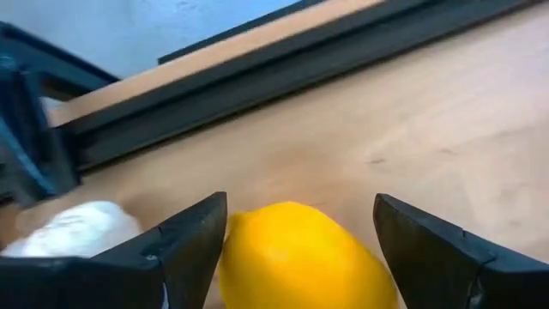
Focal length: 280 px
Quick one: fingertip distance to the yellow lemon? No need to be exact. 3 centimeters
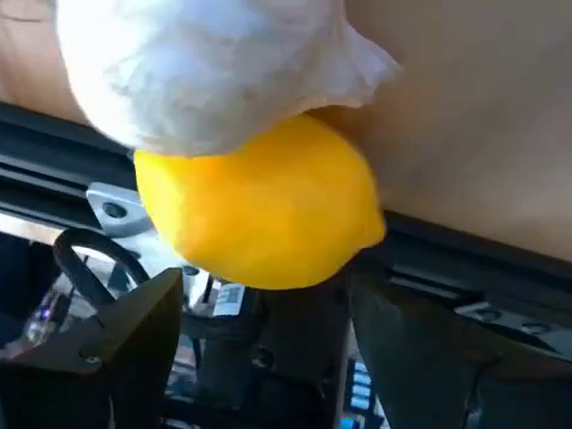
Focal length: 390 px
Quick one: fingertip distance to the yellow lemon? No need to be exact. 3 centimeters
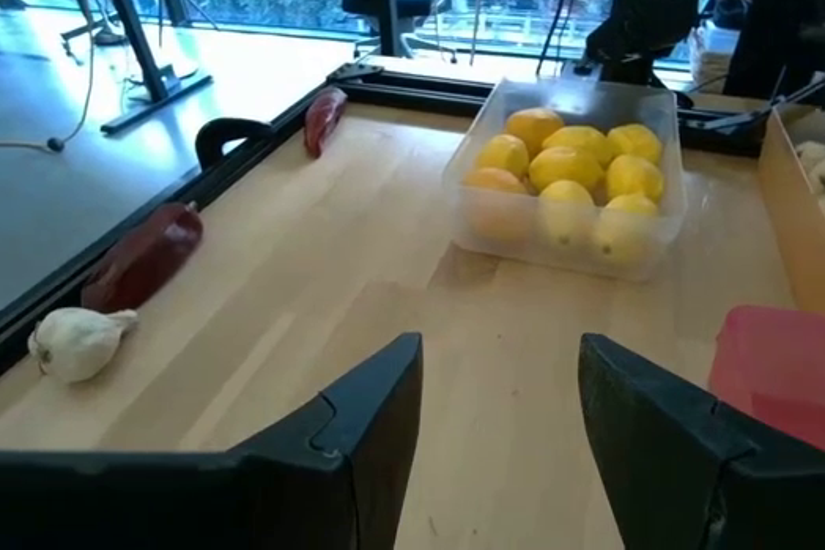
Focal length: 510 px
Quick one: fingertip distance to the round yellow lemon at pixel x=578, y=137? No need to be exact. 43 centimeters
